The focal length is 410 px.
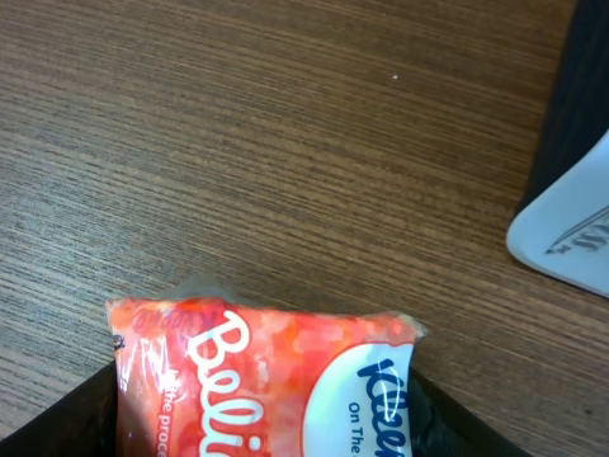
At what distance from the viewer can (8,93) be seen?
139mm

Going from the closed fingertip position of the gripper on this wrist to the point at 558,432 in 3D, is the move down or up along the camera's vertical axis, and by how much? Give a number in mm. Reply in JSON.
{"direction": "down", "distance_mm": 20}

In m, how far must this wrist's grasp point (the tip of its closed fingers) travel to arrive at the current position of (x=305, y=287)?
0.04

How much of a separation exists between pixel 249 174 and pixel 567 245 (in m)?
0.09

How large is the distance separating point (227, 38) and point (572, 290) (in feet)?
0.47

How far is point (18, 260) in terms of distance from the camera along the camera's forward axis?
120mm

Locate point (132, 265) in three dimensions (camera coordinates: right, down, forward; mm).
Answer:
(-53, 12, 123)

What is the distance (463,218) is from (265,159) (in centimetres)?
6.7

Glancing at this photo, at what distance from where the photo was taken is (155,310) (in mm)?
83

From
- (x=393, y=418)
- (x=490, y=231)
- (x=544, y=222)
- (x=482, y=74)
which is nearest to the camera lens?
(x=393, y=418)

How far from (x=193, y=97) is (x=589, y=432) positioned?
157mm

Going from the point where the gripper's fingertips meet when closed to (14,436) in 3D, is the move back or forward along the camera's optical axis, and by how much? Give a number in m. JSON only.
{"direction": "back", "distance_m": 0.039}

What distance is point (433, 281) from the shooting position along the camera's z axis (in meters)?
0.13

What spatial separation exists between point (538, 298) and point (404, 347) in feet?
0.22

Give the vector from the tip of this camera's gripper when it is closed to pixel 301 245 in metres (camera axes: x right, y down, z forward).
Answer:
(0.009, -0.029, 0.035)

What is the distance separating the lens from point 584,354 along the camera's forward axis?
0.412 feet

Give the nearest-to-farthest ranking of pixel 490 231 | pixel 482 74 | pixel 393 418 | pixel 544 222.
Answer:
1. pixel 393 418
2. pixel 544 222
3. pixel 490 231
4. pixel 482 74

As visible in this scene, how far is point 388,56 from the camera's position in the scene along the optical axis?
156 mm

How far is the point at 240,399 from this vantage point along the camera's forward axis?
0.08 meters

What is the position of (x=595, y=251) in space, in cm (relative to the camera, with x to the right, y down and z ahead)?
(7.4, 0.6, 11.4)

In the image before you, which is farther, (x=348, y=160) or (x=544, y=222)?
(x=348, y=160)

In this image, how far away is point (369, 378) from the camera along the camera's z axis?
8.2 cm

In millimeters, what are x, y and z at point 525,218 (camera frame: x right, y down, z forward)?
(58, -3, 115)

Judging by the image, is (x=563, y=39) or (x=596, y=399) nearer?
(x=596, y=399)

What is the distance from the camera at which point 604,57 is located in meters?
0.11

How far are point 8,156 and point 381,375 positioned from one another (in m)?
0.14
